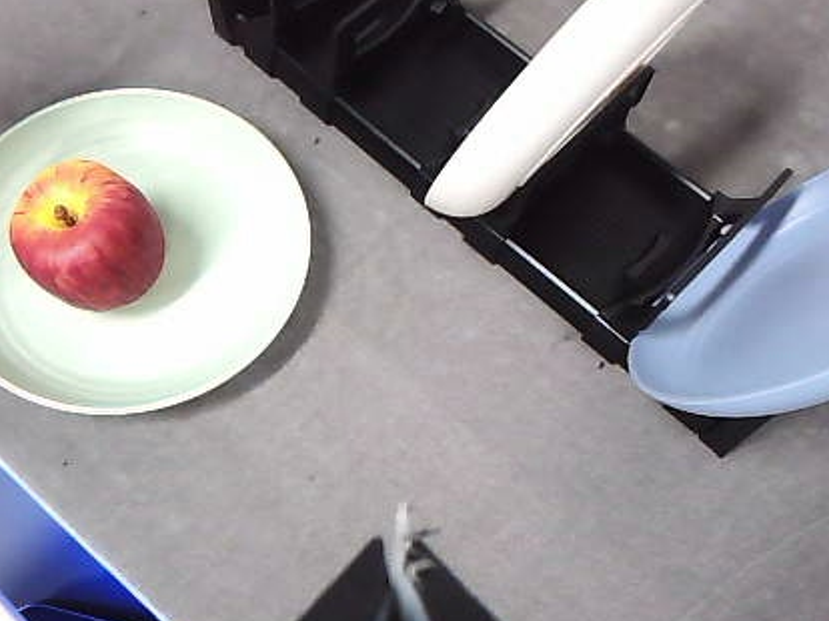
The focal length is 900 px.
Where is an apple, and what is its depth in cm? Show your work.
Pixel: (87, 237)
Opposite edges: (39, 285), (136, 189)
Apparent size = √((136 - 39)² + (285 - 189)²) = 136 px
Actual size ≈ 6.8 cm
Distance = focal length · actual size / apparent size = 900 · 6.8 / 136 = 45.0 cm
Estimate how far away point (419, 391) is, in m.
0.493
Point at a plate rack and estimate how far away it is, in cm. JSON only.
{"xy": [403, 79], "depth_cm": 55.6}
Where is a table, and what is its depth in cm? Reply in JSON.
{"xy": [403, 413], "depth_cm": 48.8}
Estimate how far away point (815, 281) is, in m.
0.457
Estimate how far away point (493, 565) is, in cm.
46.0
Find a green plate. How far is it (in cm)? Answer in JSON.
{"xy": [213, 233], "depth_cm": 51.9}
